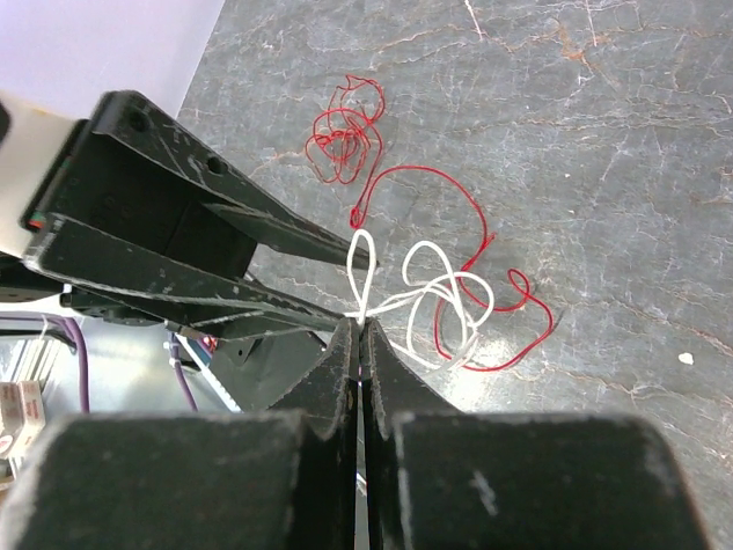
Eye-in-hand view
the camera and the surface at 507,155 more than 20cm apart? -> Yes
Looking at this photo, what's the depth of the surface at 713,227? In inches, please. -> Approx. 10.2in
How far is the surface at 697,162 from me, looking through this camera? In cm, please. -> Approx. 26.8cm
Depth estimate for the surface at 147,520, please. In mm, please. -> Approx. 29mm
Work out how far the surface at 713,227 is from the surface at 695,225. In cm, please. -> Approx. 0.9cm
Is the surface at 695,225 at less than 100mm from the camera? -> No
